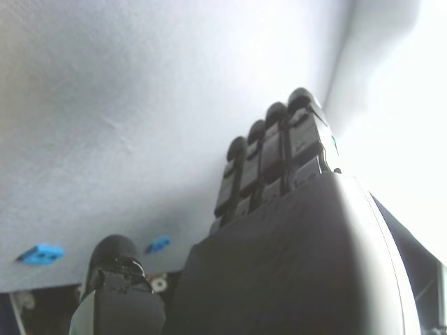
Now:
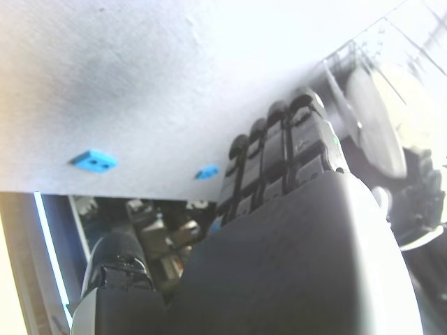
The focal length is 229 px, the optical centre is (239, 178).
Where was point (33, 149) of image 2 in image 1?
out of view
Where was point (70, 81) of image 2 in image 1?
[25, 193]
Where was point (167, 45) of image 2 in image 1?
[107, 156]
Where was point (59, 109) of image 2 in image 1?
[11, 216]
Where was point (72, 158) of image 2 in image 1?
[19, 255]
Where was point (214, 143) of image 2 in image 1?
[161, 217]
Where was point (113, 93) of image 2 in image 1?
[62, 196]
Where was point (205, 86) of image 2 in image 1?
[144, 177]
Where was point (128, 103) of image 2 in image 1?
[75, 201]
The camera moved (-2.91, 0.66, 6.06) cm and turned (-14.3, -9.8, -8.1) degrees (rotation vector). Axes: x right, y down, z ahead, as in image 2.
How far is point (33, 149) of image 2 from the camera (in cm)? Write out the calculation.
Match in image 1: out of view, so can't triangulate
Estimated depth ~ 21.3 cm
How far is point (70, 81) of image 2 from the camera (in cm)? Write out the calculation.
Match in image 1: (25, 193)
Lens distortion: small
Corrected for the turn = (25, 193) rotated by (14.3, 9.8, 8.1) degrees = (88, 112)
Shift in y = 112 - 81 = 31 px
Pixels from centre = 112 - 178 = -66 px
Depth = (focal length * move down - pixels from centre * move ahead) / shift = (229 * 0.66 - (-66) * 6.06) / 31 = (151.14 - (-399.96)) / 31 = 551.1 / 31 = 17.8 cm
